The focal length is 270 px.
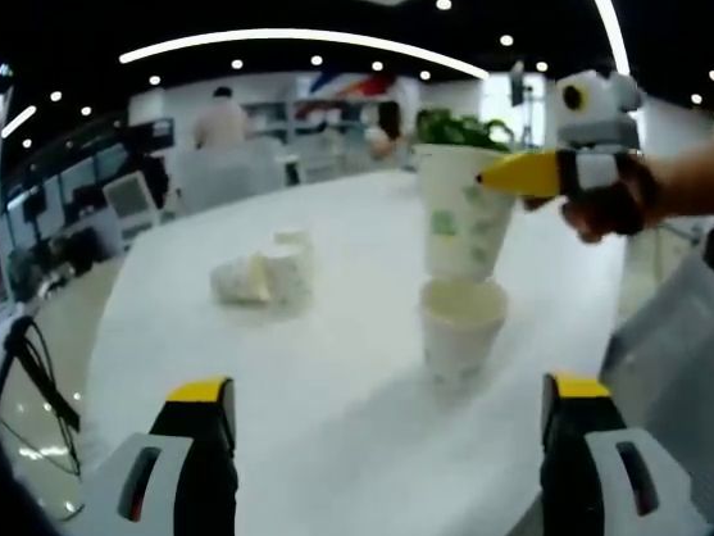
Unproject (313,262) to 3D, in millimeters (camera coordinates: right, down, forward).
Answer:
(-78, -10, 489)

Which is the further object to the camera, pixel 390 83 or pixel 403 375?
pixel 390 83

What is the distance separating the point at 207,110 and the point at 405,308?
8.116 ft

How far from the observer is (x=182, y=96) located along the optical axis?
133.70 inches

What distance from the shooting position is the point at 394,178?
1.203 metres

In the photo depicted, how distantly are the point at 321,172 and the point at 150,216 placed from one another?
1889 mm

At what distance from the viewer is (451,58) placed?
3902 millimetres

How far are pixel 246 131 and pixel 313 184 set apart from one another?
1513 mm

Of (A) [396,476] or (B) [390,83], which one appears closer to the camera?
(A) [396,476]

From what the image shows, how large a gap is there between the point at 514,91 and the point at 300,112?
13.780ft

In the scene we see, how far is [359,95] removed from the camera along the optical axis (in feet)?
16.855

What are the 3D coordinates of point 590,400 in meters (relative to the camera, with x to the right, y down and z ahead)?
(0.079, 0.047, 0.059)

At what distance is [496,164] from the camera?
122 millimetres

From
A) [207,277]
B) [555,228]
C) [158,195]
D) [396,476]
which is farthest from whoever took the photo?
[158,195]

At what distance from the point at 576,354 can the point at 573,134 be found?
238 millimetres

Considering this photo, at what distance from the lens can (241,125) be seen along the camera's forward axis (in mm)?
2046

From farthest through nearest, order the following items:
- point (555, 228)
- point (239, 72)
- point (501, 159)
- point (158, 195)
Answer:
1. point (239, 72)
2. point (158, 195)
3. point (555, 228)
4. point (501, 159)

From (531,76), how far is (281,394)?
614.2 cm

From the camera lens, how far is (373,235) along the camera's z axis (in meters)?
0.583

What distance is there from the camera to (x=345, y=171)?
9.947 feet

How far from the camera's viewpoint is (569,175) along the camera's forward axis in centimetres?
11.5

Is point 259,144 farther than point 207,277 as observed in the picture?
Yes

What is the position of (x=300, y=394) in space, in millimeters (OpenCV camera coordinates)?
(-56, 120, 239)
